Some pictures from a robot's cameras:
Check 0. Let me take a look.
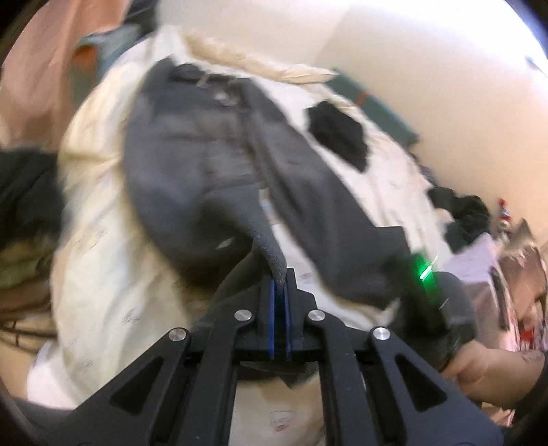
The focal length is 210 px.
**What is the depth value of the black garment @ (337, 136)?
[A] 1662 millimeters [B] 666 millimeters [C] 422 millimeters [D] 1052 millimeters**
B

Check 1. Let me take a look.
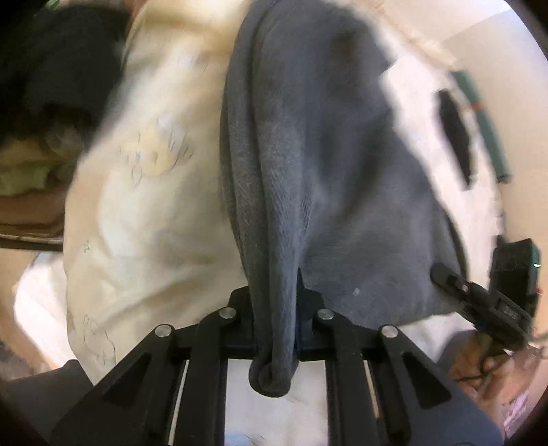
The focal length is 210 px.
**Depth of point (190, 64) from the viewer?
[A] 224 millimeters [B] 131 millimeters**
B

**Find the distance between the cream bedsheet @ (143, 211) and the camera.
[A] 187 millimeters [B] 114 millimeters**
B

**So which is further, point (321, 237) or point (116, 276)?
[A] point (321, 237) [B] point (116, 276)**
A

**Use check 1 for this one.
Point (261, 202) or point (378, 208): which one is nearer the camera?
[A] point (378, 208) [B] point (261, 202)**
B

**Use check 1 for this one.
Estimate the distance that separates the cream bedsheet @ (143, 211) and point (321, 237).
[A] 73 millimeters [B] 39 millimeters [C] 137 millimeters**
C

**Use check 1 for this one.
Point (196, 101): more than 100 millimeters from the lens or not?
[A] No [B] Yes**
B

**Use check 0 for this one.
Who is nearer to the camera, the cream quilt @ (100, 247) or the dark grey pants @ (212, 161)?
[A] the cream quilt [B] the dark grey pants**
A

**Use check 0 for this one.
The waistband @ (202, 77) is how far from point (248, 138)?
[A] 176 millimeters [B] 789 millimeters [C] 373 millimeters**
C

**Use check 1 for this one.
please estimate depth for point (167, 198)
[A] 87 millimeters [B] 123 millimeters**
B

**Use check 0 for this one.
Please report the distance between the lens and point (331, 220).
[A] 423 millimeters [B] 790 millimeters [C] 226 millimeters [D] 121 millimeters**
A

